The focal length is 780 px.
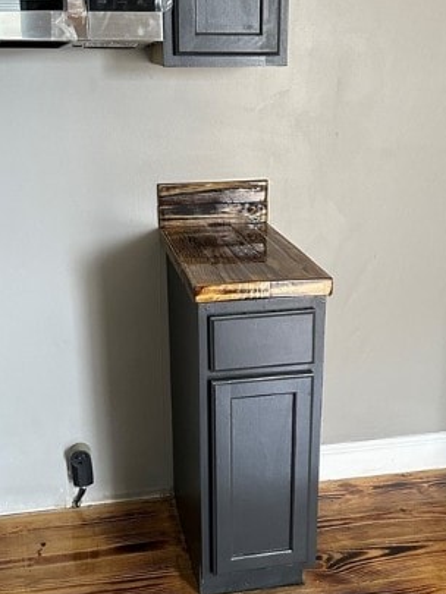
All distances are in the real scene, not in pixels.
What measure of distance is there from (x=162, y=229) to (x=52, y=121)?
16.9 inches

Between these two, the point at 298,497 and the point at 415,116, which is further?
the point at 415,116

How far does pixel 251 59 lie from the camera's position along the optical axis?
6.51 feet

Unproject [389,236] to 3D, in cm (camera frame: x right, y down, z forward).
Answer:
(53, -19, 247)

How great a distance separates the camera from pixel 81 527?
2.39 metres

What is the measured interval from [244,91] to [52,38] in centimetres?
64

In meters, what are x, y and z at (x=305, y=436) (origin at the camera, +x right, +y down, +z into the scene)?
(0.21, 0.35, 1.97)

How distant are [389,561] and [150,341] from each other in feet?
3.15

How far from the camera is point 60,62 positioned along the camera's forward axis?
212cm

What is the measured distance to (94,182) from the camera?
223 cm

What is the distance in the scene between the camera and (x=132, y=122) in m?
2.20

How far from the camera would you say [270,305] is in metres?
1.84

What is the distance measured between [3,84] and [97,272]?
1.89ft

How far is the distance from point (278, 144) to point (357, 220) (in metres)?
0.35

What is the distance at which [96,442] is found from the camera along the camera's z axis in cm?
246

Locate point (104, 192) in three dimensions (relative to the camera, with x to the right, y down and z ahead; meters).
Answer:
(-0.34, -0.30, 2.25)

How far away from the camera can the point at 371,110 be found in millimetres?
2341

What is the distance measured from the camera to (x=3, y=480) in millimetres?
2427

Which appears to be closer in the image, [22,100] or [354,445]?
[22,100]

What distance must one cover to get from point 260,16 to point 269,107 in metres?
0.36
